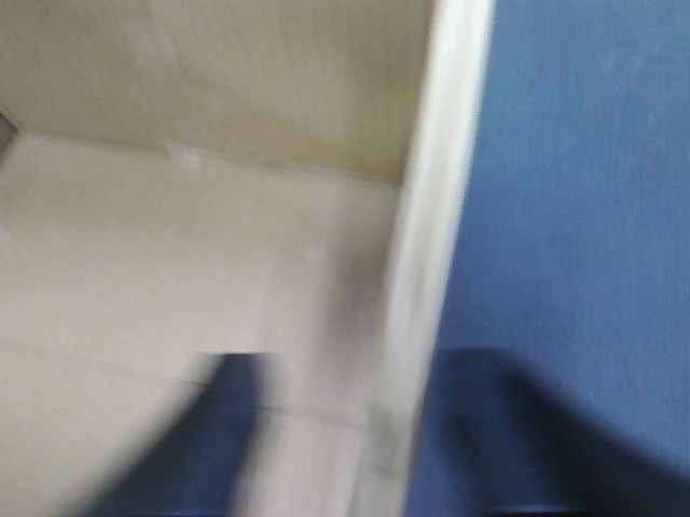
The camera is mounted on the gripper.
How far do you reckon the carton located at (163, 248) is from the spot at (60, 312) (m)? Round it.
0.07 metres.
